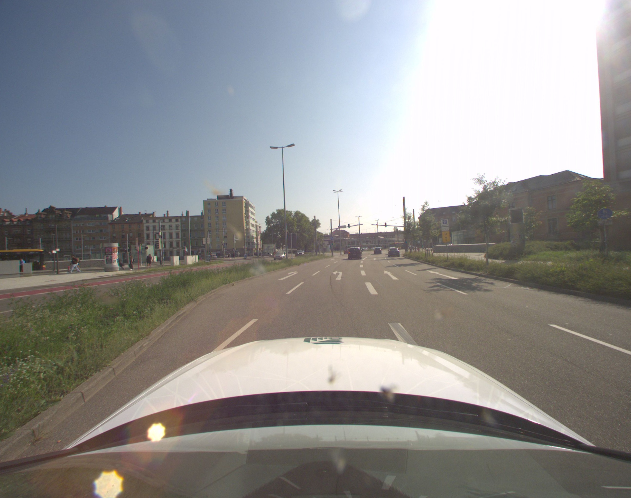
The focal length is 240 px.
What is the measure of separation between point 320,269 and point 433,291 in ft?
33.9

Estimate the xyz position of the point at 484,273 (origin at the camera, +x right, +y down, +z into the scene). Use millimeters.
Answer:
(8727, 1366, 12544)

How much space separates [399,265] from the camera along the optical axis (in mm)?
20929

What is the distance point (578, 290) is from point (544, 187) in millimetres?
50337

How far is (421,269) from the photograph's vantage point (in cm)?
1684

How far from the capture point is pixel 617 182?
26681 mm

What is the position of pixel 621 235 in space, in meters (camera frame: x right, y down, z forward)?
(23.87, -0.92, 18.70)

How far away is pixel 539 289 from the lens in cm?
820

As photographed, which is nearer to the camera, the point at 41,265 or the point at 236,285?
the point at 236,285

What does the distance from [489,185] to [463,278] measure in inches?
232

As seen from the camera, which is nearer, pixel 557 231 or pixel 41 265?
pixel 41 265

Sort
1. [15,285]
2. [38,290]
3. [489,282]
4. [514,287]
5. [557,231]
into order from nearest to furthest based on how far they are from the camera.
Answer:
[514,287] → [489,282] → [38,290] → [15,285] → [557,231]

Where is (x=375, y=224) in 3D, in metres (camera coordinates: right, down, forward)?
(10.53, -4.28, 44.76)

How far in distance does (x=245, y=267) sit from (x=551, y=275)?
1375 centimetres

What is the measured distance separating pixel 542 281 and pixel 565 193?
47.9m

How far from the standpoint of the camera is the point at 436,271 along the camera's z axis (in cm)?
1535

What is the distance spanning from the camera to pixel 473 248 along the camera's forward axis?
3735 cm

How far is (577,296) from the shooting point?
688cm

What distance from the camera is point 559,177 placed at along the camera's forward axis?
42.7m

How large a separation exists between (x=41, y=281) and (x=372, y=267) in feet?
83.0

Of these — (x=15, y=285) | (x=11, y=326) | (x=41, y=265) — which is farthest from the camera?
(x=41, y=265)

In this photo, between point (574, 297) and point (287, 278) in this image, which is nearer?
point (574, 297)

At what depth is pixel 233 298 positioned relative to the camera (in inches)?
295
